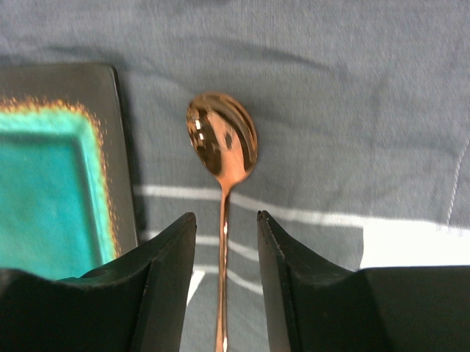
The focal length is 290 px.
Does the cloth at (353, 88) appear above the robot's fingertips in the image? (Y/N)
Y.
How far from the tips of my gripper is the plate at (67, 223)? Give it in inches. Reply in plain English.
About 4.9 inches.
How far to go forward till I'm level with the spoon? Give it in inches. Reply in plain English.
1.0 inches in the pointing direction.
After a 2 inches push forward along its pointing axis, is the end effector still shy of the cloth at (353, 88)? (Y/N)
N
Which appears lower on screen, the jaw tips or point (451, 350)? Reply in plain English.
In the frame, point (451, 350) appears lower than the jaw tips.
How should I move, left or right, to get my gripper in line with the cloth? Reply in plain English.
The cloth? right.
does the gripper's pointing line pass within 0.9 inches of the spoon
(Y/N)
N
